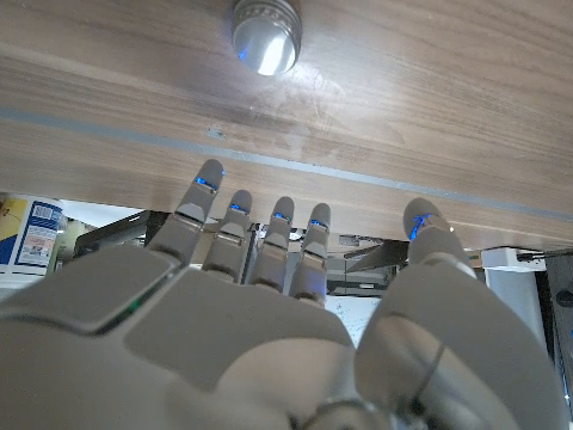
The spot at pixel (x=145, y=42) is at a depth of 6.9in.
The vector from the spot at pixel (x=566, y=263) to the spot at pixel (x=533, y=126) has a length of 63.9in.
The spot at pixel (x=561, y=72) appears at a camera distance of 6.0in.
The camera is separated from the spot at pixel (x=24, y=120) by 10.5in.
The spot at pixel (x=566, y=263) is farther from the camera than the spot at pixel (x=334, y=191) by 33.2in.
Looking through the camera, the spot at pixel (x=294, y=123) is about 9.1in away.
